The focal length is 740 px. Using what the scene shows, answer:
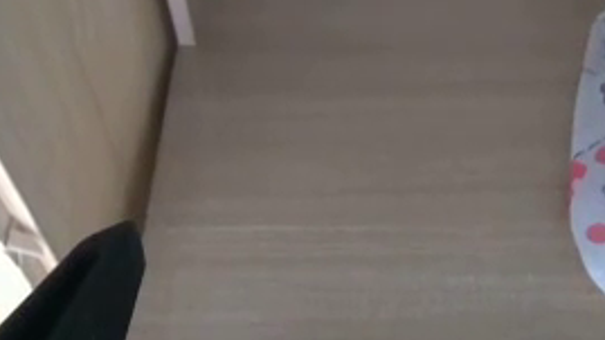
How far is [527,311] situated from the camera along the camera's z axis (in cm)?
48.7

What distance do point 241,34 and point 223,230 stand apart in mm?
213

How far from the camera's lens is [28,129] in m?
0.42

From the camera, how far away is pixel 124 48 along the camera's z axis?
570 mm

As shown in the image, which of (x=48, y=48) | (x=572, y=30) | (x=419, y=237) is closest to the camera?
(x=48, y=48)

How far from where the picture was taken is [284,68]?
65.2 centimetres

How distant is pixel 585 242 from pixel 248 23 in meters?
0.36

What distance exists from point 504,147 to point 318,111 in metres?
0.15

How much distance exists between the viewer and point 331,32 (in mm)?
681

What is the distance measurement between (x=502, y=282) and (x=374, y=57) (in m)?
0.24

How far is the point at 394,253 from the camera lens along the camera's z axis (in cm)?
52.2

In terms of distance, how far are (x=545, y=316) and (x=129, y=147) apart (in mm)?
327

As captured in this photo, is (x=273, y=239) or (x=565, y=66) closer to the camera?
(x=273, y=239)

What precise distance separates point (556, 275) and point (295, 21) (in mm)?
330

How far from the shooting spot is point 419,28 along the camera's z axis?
683mm

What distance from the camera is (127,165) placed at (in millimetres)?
572

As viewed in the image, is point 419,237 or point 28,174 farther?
point 419,237

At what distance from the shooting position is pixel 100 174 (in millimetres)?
522

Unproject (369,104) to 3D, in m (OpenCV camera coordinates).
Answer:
(0.055, -0.051, 0.622)

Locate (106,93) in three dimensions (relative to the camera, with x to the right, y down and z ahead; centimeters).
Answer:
(-13.4, -5.0, 53.4)

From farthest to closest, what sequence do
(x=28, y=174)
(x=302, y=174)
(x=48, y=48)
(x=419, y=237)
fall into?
(x=302, y=174), (x=419, y=237), (x=48, y=48), (x=28, y=174)

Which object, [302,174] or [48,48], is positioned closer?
[48,48]

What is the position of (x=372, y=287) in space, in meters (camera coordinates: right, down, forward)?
(0.047, 0.081, 0.504)
